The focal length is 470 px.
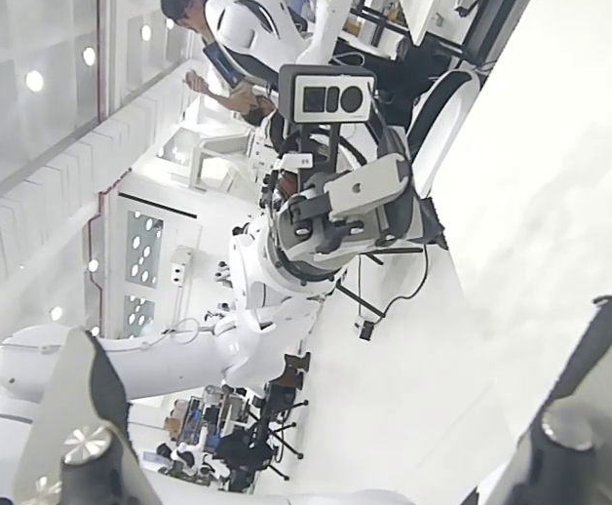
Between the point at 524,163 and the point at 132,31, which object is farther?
the point at 132,31

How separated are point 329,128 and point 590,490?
30.5cm

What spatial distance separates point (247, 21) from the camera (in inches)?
62.99

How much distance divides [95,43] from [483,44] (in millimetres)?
4694

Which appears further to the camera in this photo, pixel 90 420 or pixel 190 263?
pixel 190 263

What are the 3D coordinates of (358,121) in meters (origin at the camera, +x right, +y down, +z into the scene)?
(0.043, -0.094, 0.336)

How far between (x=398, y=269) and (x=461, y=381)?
3.943 ft

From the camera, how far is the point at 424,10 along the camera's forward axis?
4.683ft

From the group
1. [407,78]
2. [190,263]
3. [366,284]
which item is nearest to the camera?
[407,78]

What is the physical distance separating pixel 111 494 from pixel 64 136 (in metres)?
5.97

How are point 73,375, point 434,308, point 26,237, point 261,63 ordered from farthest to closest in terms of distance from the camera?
point 26,237, point 434,308, point 261,63, point 73,375

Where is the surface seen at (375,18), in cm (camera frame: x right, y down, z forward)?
(37.0, -112.5, 228.2)

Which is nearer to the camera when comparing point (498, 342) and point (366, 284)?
point (498, 342)

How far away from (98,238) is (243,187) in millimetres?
1956

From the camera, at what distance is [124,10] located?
5410 millimetres

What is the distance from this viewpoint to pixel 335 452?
2.91 m

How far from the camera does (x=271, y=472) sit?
406.5cm

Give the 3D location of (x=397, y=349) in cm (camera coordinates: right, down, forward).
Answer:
(55.3, 55.9, 244.1)

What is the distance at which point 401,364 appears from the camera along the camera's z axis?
2.31 metres

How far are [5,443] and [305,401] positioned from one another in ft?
12.91

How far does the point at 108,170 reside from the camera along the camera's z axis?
18.228ft

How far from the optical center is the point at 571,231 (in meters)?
0.32

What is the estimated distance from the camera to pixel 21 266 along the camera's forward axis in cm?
469.7
